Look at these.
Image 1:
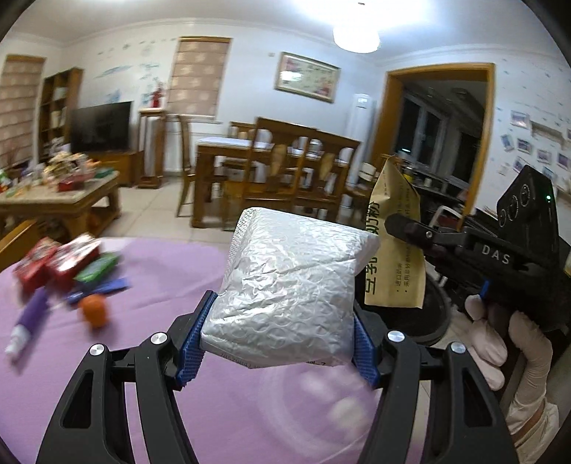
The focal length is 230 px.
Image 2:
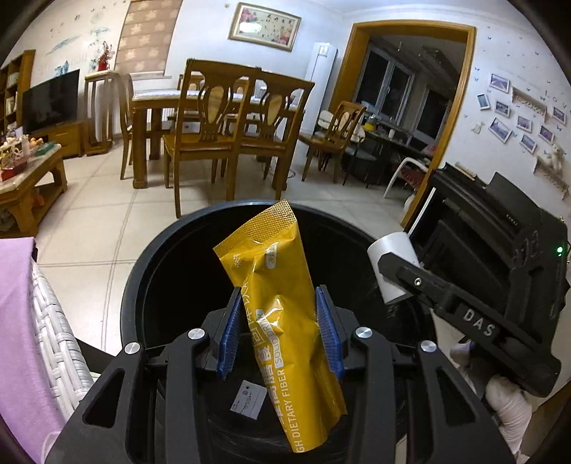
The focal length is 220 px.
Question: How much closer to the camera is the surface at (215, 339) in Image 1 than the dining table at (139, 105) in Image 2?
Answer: 1.066 meters

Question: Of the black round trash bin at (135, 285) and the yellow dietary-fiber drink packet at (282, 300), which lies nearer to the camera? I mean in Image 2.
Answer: The yellow dietary-fiber drink packet

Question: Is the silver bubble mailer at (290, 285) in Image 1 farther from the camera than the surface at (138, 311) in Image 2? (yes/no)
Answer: No

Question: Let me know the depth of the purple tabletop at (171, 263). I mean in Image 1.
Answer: About 0.313 meters

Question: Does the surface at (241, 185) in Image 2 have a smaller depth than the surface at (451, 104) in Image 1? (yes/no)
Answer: Yes

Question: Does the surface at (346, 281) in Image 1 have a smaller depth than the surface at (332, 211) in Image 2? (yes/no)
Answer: Yes

